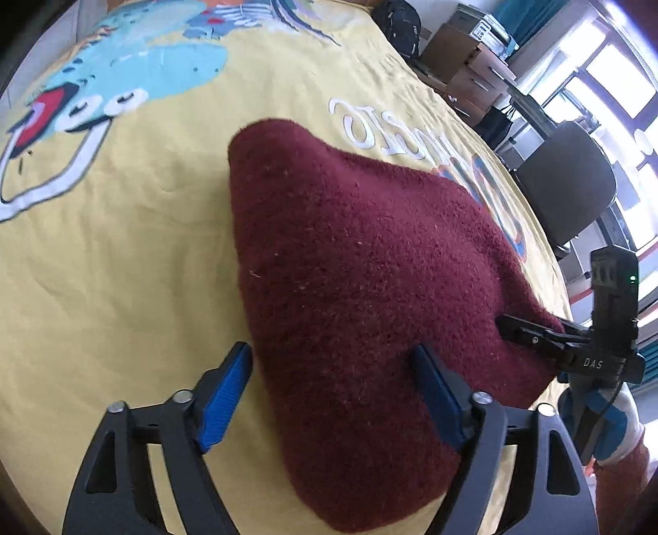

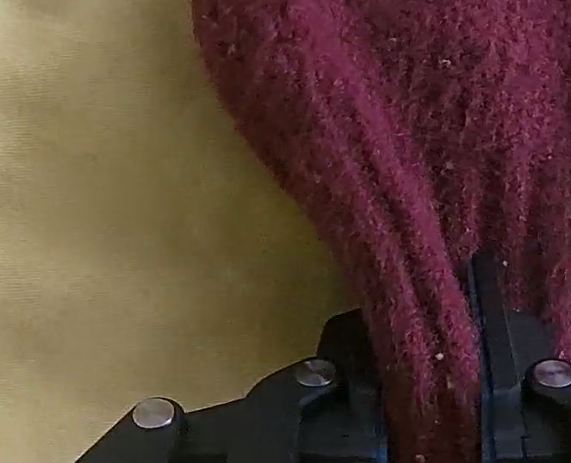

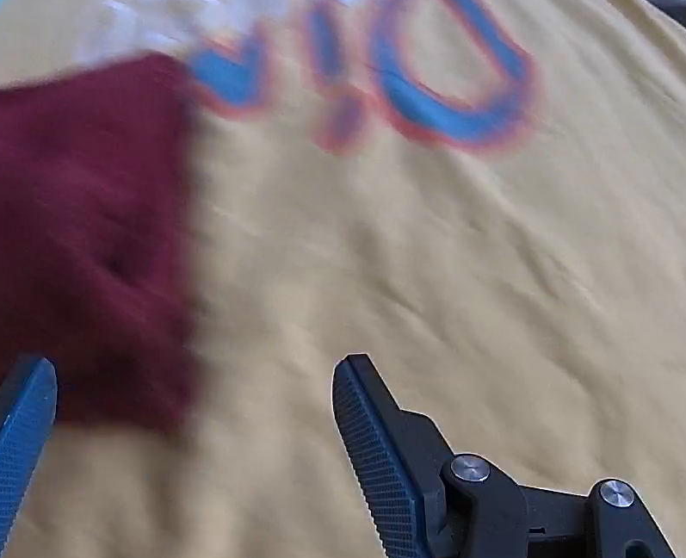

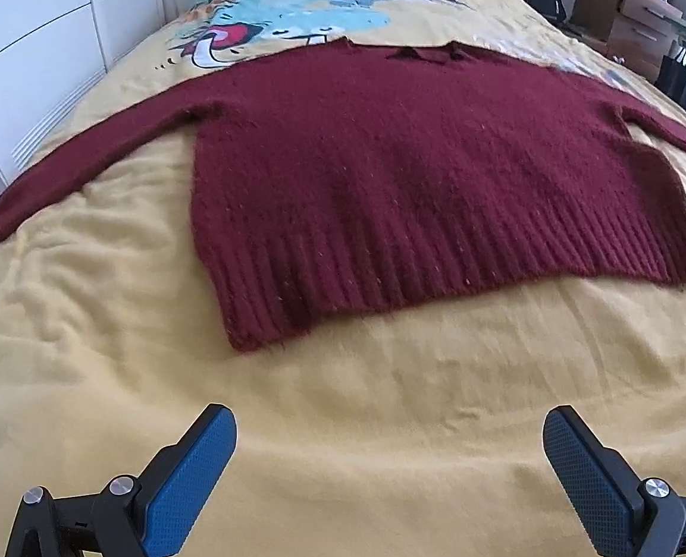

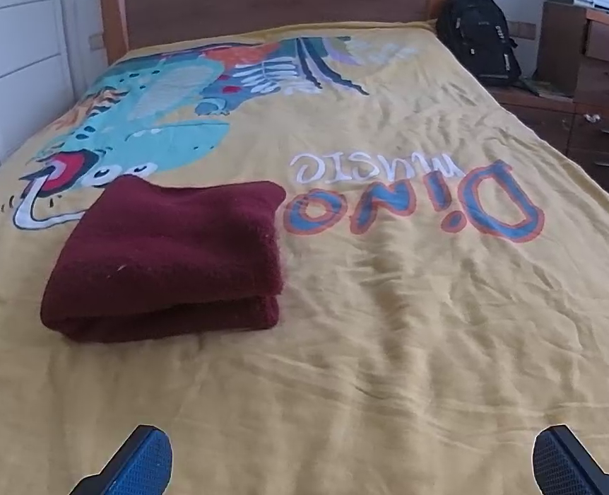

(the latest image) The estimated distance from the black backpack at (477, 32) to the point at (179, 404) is 1768 mm.
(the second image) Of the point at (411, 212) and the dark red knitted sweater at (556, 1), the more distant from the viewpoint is the dark red knitted sweater at (556, 1).
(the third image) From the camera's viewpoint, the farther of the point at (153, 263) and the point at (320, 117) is the point at (320, 117).
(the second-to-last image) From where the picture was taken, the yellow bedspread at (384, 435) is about 177 mm away.
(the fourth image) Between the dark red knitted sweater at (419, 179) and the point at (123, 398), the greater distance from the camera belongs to the dark red knitted sweater at (419, 179).
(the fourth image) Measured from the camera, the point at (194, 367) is 207 mm away.
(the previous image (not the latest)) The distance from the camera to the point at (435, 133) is 302 mm.
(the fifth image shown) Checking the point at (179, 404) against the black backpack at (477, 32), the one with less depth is the point at (179, 404).
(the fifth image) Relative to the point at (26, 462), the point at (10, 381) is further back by 74 mm.
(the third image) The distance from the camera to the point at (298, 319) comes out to 249 mm.
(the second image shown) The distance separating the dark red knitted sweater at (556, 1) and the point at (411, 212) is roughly 85 mm.
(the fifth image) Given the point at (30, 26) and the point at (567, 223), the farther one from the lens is the point at (30, 26).
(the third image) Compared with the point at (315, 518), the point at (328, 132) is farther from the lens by 106 mm.
